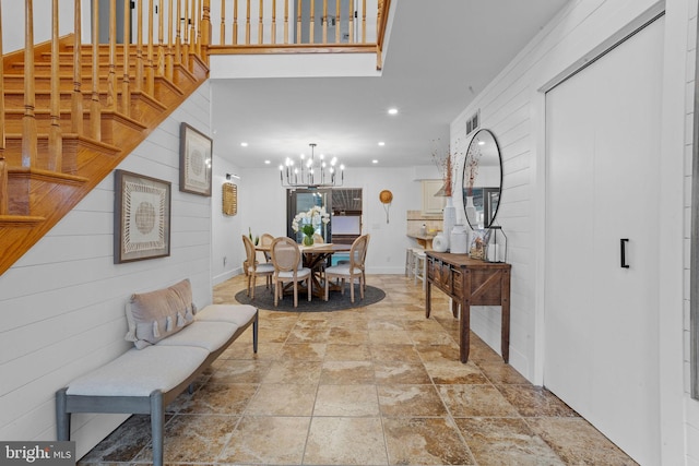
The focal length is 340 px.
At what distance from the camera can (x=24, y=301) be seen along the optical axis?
1328 mm

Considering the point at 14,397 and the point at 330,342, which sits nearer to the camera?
the point at 14,397

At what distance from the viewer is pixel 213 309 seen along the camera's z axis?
2.67 meters

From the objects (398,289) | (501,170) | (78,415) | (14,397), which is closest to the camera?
(14,397)

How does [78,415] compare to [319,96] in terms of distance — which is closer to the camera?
[78,415]

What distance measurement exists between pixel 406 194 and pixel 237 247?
394 cm

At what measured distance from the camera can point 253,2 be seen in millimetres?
4387

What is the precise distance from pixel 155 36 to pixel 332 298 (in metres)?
3.95

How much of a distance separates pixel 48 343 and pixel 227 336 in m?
0.92

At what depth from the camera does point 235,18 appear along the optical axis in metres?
3.08

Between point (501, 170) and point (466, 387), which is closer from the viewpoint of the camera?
point (466, 387)

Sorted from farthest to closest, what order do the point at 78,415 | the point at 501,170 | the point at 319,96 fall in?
1. the point at 319,96
2. the point at 501,170
3. the point at 78,415

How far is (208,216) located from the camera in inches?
123

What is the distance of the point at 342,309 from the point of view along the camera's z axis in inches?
174

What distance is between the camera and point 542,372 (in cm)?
234

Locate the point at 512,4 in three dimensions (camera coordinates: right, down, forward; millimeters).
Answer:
(975, -1363, 2006)

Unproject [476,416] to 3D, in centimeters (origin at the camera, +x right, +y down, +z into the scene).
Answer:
(75, 108, 197)

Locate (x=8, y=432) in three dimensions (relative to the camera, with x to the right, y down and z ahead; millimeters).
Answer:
(-1276, 747, 1256)

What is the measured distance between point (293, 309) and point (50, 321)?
3.08 meters

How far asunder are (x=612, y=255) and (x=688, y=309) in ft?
1.66

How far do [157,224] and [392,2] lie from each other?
2.16 metres

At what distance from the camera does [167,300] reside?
212cm

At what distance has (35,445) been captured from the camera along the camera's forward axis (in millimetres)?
1367
